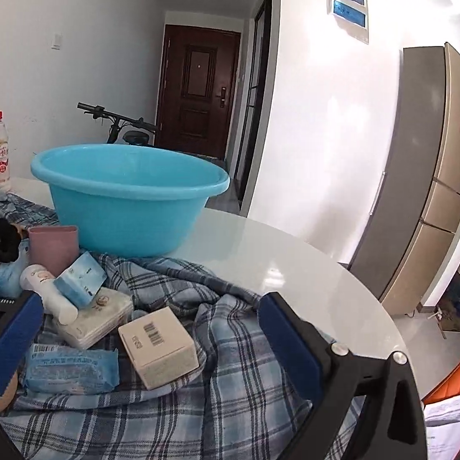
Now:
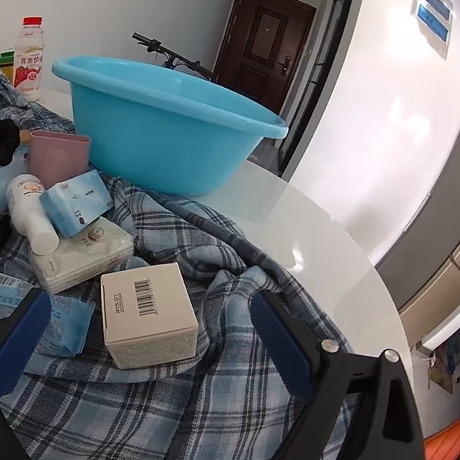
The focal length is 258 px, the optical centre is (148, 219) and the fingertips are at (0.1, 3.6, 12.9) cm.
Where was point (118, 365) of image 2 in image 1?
[147, 386]
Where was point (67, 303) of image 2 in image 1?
[98, 353]
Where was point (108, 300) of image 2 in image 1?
[128, 342]
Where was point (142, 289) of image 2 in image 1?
[150, 329]
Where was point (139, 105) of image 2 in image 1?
[111, 198]
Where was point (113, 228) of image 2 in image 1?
[114, 294]
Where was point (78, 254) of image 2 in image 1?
[95, 317]
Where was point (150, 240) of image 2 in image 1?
[144, 295]
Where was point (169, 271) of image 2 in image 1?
[165, 313]
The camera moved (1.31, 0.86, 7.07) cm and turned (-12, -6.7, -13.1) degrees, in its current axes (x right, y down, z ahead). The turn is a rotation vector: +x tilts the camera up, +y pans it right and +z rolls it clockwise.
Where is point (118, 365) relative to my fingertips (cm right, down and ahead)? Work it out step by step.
Match in image 1: (147, 386)
Lens distortion: too large to triangulate
Estimated depth ≈ 13.8 cm
Right of the camera ≈ -1.8 cm
Down from the camera ≈ 8.9 cm
Offset = (right, down, depth) − fingertips = (-1.8, 8.9, 13.8) − (0.1, 3.6, 12.9) = (-1.9, 5.3, 0.9) cm
If I closed now, would that point be between the fingertips? no
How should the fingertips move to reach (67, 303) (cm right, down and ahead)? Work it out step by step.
Match in image 1: (98, 353)
Lens distortion: too large to triangulate
Estimated depth ≈ 15.9 cm
Right of the camera ≈ -5.4 cm
Down from the camera ≈ 5.6 cm
Offset = (right, down, depth) − fingertips = (-5.4, 5.6, 15.9) − (0.1, 3.6, 12.9) = (-5.5, 2.0, 3.0) cm
If I closed now, would that point be between the fingertips? no
